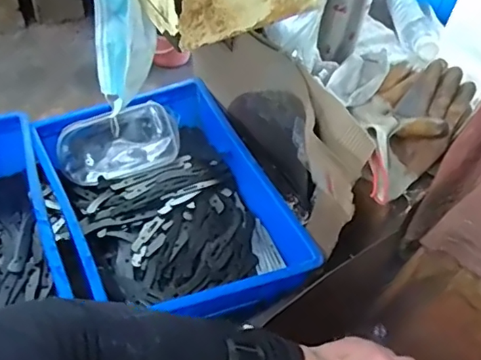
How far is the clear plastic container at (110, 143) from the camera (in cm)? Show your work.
Edges: (57, 160), (178, 126)
Physical size ≈ 21.0 cm
Apparent size = sqrt((178 - 57)^2 + (160 - 126)^2) = 126 px
Focal length ≈ 510 px
Depth = focal length * physical size / apparent size = 510 * 21.0 / 126 = 85.0 cm
